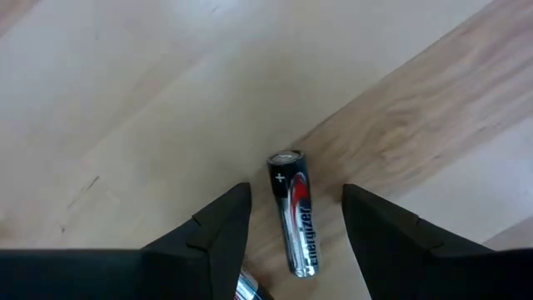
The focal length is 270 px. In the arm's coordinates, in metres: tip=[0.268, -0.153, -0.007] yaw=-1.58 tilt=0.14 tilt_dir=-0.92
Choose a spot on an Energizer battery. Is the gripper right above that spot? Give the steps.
Energizer battery: at (293, 213)
Spot straight below the gripper: (293, 199)
Error right in the picture ≈ -0.003 m
Error up in the picture ≈ 0.002 m
Picture right, in the arm's axes = (cos(yaw), sin(yaw)) = (cos(-1.58), sin(-1.58)) = (-0.009, -1.000)
Picture up, in the arm's axes = (-sin(yaw), cos(yaw)) = (1.000, -0.009)
Move = error right × picture right + error up × picture up = -0.003 × (-0.009, -1.000) + 0.002 × (1.000, -0.009) = (0.002, 0.003) m
Goal = tip + move = (0.268, -0.153) + (0.002, 0.003) = (0.270, -0.150) m
Distance to move = √(0.002² + 0.003²) = 0.004 m
Lined up (within 0.02 m)? 0.004 < 0.02, so yes
